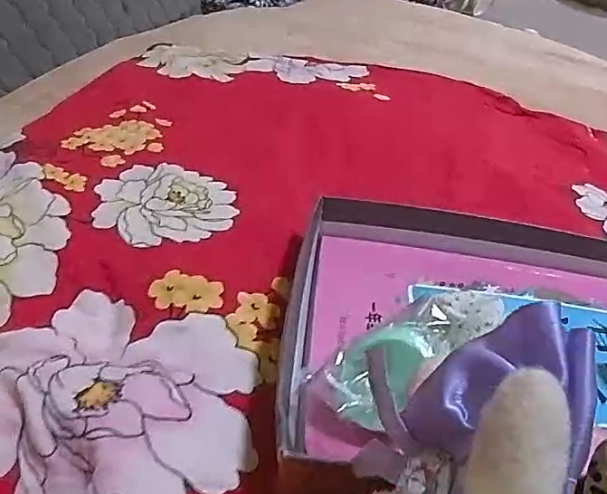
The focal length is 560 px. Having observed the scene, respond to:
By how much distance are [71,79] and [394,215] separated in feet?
1.661

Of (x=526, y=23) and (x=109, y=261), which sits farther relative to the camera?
(x=526, y=23)

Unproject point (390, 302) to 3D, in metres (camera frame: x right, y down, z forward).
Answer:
(0.051, 0.033, 0.321)

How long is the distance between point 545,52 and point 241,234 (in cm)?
129.8

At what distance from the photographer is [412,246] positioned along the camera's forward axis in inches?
14.94

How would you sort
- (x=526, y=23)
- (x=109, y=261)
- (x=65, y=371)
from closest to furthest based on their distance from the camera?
(x=65, y=371), (x=109, y=261), (x=526, y=23)

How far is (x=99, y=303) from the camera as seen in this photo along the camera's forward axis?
0.300 m

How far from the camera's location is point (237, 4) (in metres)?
1.260

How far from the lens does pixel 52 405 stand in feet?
0.705

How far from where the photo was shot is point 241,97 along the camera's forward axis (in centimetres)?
58.0

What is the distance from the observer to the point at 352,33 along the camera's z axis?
105.2cm

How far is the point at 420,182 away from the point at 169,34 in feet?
2.056

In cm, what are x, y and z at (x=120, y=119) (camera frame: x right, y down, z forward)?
(-17.6, -12.6, 50.0)

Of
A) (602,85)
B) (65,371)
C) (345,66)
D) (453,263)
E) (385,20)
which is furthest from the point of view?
(385,20)

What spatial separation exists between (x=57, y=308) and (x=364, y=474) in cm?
20.4

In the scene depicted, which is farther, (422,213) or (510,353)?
(422,213)

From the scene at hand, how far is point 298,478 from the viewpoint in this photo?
0.185 m

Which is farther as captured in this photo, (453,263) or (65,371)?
(453,263)

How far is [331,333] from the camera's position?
0.948ft

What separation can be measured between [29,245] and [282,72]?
1.365ft

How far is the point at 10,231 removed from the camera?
33.3cm

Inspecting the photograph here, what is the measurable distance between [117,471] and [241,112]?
0.415m

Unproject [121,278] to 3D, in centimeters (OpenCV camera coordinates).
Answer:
(-10.6, 1.3, 31.4)
